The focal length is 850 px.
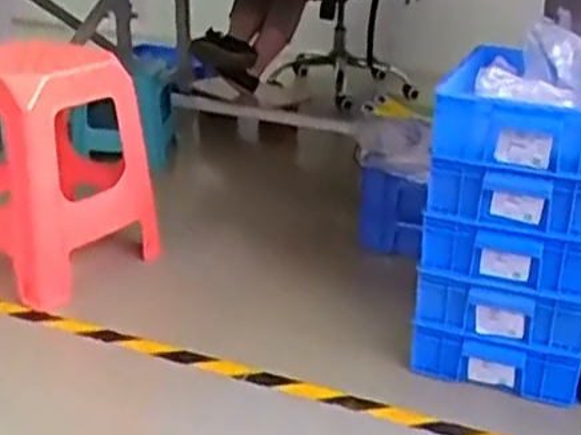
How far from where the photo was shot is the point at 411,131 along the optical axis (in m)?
1.840

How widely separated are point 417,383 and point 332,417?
0.188 metres

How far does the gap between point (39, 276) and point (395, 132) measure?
0.801 meters

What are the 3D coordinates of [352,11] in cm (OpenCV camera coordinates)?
(16.9, -56.3, 231.1)

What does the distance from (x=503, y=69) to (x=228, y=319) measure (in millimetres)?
745

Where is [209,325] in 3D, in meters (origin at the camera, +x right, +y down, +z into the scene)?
(-0.163, 0.218, 1.719)

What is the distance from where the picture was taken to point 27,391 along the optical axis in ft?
5.254

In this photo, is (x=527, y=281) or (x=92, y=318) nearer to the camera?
(x=527, y=281)

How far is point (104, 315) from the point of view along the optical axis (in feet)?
5.294

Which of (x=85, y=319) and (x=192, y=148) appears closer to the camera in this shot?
(x=85, y=319)

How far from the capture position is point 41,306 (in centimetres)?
159.4

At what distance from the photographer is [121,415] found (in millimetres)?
1543

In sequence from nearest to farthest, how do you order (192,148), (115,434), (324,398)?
(324,398)
(115,434)
(192,148)

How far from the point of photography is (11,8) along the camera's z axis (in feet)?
6.847

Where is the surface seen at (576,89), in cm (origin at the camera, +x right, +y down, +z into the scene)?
(43.7, -19.6, 128.2)

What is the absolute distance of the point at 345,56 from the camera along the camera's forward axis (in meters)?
2.565

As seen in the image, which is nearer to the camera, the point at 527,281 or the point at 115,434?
the point at 527,281

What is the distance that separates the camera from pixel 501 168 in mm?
1239

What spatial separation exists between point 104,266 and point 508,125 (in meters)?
0.846

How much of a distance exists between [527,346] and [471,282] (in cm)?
14.5

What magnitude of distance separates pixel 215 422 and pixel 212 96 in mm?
1183

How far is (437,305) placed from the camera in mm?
1377

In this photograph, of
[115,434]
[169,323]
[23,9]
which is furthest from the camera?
[23,9]
